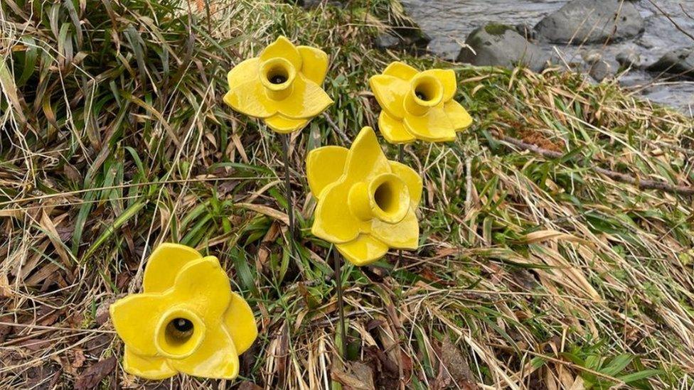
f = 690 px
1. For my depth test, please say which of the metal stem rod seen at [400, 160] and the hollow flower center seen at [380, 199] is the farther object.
the metal stem rod
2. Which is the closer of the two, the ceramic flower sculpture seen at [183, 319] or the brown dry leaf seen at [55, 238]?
the ceramic flower sculpture
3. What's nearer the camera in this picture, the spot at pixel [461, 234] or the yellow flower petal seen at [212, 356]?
the yellow flower petal seen at [212, 356]
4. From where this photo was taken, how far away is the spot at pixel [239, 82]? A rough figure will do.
about 26 inches
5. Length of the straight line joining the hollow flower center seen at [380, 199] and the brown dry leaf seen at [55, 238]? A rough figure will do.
about 17 inches
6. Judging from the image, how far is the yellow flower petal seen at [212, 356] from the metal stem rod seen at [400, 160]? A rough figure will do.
about 12 inches
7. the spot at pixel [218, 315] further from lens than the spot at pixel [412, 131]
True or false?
false
